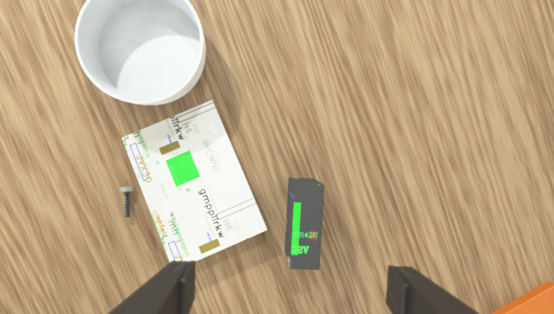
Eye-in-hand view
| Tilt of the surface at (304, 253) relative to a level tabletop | 0° |
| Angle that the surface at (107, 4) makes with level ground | 87° |
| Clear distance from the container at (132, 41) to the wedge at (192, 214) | 0.01 metres |
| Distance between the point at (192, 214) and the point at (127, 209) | 0.05 metres |
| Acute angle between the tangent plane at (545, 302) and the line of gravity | 90° |
